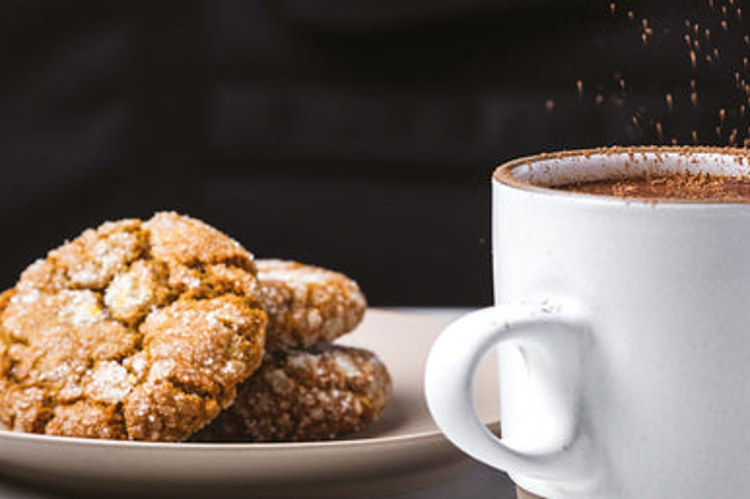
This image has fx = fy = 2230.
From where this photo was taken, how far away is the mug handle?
Seen from the camera, the mug handle lies at a depth of 19.2 inches.
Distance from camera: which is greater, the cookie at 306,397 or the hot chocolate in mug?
Checking the cookie at 306,397 against the hot chocolate in mug, the farther from the camera turns out to be the cookie.
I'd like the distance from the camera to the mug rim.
The mug rim sits 21.0 inches from the camera.
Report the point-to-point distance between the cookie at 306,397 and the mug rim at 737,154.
A string stretched from the cookie at 306,397 to the mug rim at 737,154 would measure 5.6 inches.
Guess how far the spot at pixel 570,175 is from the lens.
The camera is separated from the spot at pixel 570,175 by 20.9 inches.
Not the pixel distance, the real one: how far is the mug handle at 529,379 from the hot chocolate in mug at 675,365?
From the mug handle at 529,379 to the hot chocolate in mug at 675,365 it is 1.4 inches.
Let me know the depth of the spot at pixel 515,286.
The distance from the camera to the spot at pixel 515,286 is 19.3 inches.
